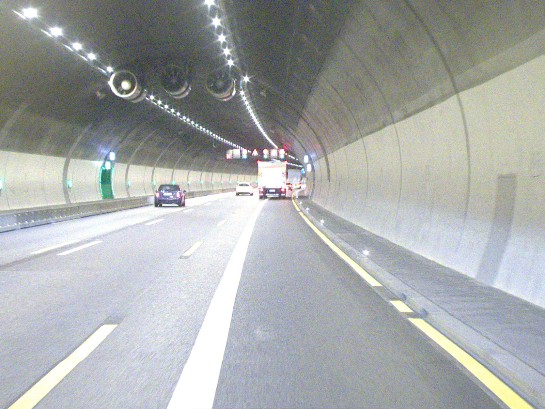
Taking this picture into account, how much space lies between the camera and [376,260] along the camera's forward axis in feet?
74.0

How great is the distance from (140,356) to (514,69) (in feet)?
25.5

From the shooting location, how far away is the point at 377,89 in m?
32.0

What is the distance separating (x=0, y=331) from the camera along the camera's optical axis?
12163mm

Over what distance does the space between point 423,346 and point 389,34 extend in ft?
45.8

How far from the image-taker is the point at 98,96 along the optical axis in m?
67.0

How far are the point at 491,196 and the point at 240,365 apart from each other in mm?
9504

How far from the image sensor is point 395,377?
944 centimetres

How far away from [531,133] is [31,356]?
8080 millimetres

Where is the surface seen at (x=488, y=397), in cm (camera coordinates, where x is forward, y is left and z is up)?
(851, -157, -139)

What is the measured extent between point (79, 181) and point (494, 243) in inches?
2448

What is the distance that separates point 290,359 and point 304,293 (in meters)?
6.44

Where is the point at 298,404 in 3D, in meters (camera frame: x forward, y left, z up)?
(8.20, -0.18, -1.39)

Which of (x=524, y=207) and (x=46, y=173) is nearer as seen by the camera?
(x=524, y=207)

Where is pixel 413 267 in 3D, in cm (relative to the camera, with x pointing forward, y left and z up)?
(2046, -247, -110)

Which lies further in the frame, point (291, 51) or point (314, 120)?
point (314, 120)

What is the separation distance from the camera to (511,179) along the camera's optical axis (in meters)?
17.1

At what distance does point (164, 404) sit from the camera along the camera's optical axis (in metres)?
8.15

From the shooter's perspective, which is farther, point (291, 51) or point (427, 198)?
point (291, 51)

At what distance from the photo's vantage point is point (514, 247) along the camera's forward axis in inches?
634

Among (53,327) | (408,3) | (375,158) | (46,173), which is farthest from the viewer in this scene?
(46,173)

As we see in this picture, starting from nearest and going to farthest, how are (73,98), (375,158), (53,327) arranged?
(53,327)
(375,158)
(73,98)

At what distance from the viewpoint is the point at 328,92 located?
46462 mm
